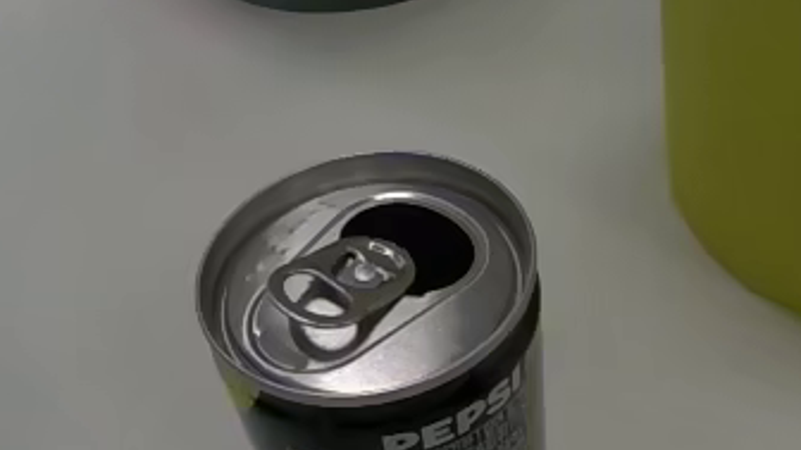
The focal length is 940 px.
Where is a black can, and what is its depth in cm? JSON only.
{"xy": [396, 422], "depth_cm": 12.8}
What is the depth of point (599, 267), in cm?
27.5
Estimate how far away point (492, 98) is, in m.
0.340
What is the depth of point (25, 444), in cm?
25.7
